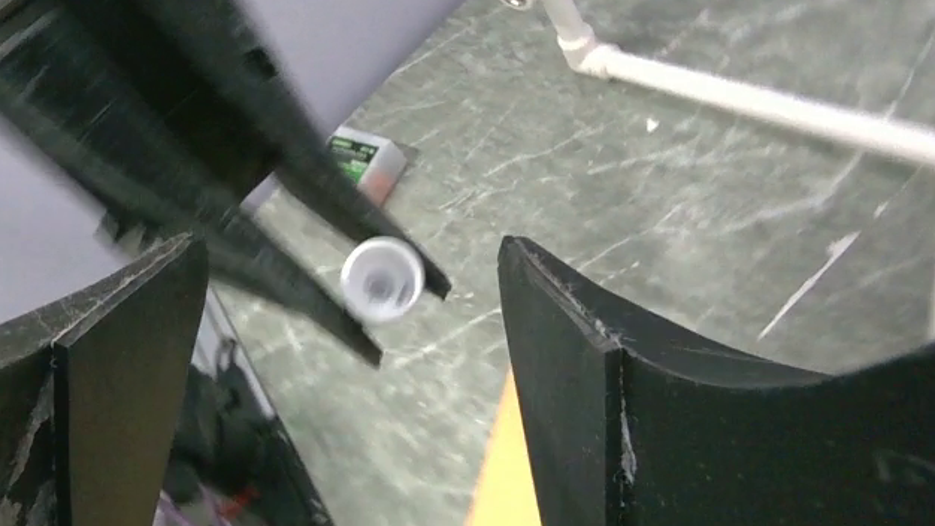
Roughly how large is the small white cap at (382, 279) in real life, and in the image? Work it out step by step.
True span ≈ 2.2 cm
Endpoints: (382, 238), (382, 322)
Apparent span = 322 - 238 = 84 px
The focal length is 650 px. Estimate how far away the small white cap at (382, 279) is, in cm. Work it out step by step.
Depth = focal length · true span / apparent span = 650 · 2.2 / 84 = 17.0 cm
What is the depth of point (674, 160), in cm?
54.8
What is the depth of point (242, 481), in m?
0.570
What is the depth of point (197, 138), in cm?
17.2
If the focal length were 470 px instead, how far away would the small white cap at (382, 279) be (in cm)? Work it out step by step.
Depth = focal length · true span / apparent span = 470 · 2.2 / 84 = 12.3 cm
